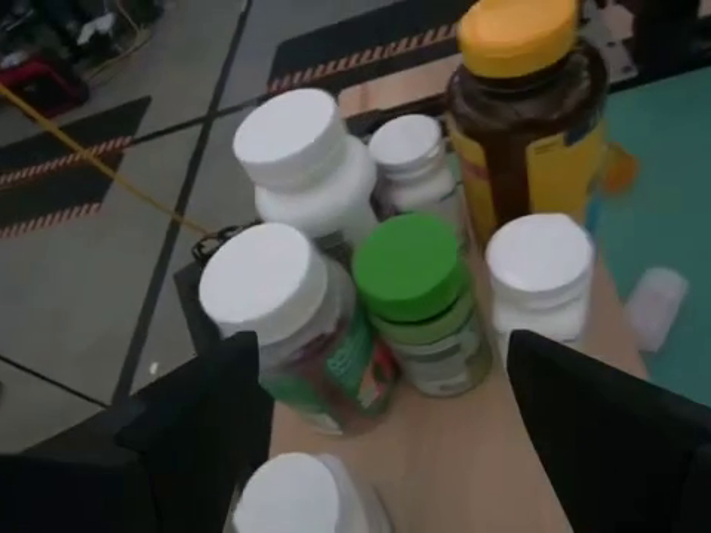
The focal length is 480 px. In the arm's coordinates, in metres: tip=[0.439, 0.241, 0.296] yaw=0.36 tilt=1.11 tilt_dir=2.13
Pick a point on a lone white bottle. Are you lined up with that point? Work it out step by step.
Lone white bottle: pixel (295, 496)
Spot straight below the gripper: (493, 516)
Error right in the picture ≈ -0.056 m
Error up in the picture ≈ -0.007 m, after correcting for the viewing angle (in raw pixels, the point is above the landing spot)
Picture right, in the arm's axes = (cos(yaw), sin(yaw)) = (cos(0.36), sin(0.36)) = (0.936, 0.352)
Picture up, in the arm's axes = (-sin(yaw), cos(yaw)) = (-0.352, 0.936)
Move = error right × picture right + error up × picture up = -0.056 × (0.936, 0.352) + (-0.007) × (-0.352, 0.936) = (-0.050, -0.026) m
New position = tip + move = (0.439, 0.241) + (-0.050, -0.026) = (0.389, 0.215) m
Length of the move = √((-0.050)² + (-0.026)²) = 0.056 m
Lined up (within 0.02 m)? 0.056 ≥ 0.02, so no
